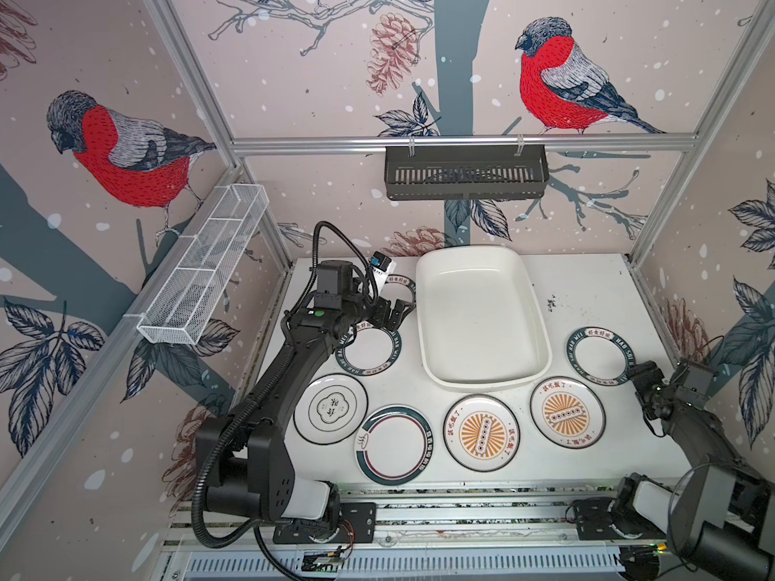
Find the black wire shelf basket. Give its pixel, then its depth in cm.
(413, 172), 95.6 cm
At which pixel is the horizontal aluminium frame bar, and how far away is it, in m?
(662, 142), 0.949 m
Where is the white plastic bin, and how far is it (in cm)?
(481, 324), 105.9 cm
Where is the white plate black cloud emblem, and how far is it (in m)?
(330, 409), 0.905 m
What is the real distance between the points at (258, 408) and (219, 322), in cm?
59.4
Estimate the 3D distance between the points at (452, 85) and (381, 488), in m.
0.941
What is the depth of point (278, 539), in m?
0.732
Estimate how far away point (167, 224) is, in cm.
76.9
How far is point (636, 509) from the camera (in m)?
0.633
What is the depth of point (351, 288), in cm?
68.9
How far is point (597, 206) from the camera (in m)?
1.132
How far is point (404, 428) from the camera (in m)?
0.870
